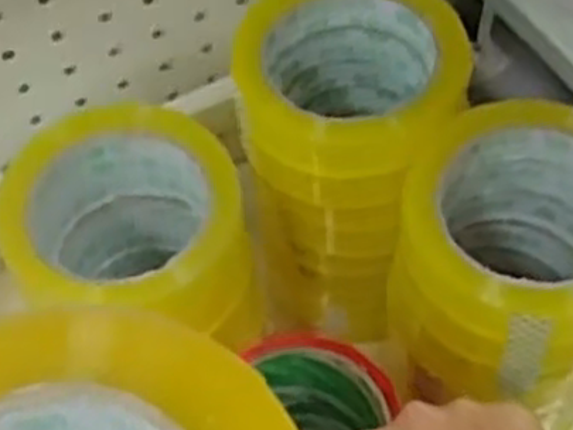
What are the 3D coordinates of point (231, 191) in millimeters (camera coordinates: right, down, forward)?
(-24, -10, 443)

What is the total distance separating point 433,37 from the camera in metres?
0.47

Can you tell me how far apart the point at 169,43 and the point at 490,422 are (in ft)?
0.90

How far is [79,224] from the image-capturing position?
1.620ft

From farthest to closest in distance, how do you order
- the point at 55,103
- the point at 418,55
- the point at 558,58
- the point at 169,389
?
1. the point at 558,58
2. the point at 55,103
3. the point at 418,55
4. the point at 169,389

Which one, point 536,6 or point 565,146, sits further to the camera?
point 536,6

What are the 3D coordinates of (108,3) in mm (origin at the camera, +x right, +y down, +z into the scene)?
(-87, -103, 512)

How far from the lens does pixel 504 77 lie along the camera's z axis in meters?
0.87

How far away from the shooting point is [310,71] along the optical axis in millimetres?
516

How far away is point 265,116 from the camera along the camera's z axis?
0.46m

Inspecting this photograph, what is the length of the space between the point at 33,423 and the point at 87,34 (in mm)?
292

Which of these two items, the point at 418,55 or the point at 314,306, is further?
the point at 314,306

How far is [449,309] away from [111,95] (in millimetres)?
240

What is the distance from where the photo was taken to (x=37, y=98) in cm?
53.7

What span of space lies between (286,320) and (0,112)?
0.19 m

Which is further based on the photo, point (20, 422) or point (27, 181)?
point (27, 181)

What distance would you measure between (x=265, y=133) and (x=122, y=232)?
0.10 m

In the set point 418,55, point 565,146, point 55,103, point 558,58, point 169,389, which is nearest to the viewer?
point 169,389

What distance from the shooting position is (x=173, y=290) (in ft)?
1.43

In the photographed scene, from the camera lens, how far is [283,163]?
1.562ft

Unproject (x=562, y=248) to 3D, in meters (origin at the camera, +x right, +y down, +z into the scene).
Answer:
(0.130, 0.016, 0.480)

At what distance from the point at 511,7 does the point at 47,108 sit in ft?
1.16

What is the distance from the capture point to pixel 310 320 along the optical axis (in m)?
0.58
